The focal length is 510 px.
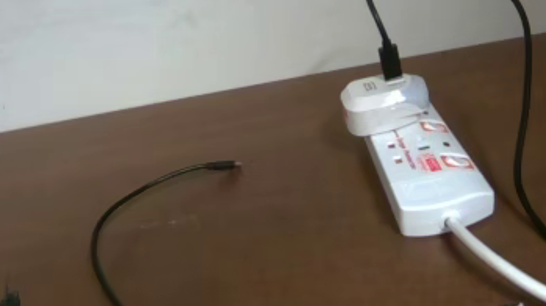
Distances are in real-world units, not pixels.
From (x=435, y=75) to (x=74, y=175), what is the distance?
0.404 meters

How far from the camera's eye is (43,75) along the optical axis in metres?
0.621

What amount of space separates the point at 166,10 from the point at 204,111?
0.417ft

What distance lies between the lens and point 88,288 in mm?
373

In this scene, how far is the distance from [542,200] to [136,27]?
458 millimetres

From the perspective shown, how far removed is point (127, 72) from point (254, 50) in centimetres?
16.0

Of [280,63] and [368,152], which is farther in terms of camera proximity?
[280,63]

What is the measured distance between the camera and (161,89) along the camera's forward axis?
637 mm

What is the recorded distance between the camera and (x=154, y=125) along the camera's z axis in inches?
23.38

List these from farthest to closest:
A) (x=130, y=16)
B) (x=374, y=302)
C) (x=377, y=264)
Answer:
(x=130, y=16), (x=377, y=264), (x=374, y=302)

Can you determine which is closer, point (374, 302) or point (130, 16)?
point (374, 302)

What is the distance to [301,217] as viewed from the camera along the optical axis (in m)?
0.400

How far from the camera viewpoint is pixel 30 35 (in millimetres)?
594

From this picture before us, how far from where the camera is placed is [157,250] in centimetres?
39.7

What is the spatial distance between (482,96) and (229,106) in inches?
10.76

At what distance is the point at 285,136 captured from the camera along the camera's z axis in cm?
51.4

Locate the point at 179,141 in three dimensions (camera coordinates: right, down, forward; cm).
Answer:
(-10.2, -1.3, 54.7)

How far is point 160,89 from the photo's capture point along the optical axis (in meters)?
0.637

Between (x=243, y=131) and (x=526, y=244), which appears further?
(x=243, y=131)

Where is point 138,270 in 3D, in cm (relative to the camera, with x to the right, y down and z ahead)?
(-10.1, 8.9, 38.0)

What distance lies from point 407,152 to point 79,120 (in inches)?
17.12

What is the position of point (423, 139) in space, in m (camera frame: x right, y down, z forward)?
(0.117, -0.011, 0.403)

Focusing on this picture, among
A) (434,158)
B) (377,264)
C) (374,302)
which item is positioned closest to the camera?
(374,302)
